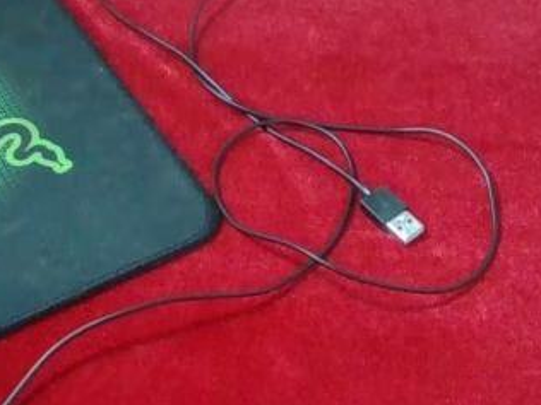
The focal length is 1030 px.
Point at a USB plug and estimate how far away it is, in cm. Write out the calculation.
Pixel: (384, 207)
Endpoints: (370, 193), (414, 238)
Size in pixels = √((414 − 370)² + (238 − 193)²) = 63 px
Real size ≈ 3.0 cm
Depth = focal length × real size ÷ size in pixels = 1030 × 3.0 ÷ 63 = 49.0 cm
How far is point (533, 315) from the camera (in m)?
0.428
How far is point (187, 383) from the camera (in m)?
0.416
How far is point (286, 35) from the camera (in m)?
0.552
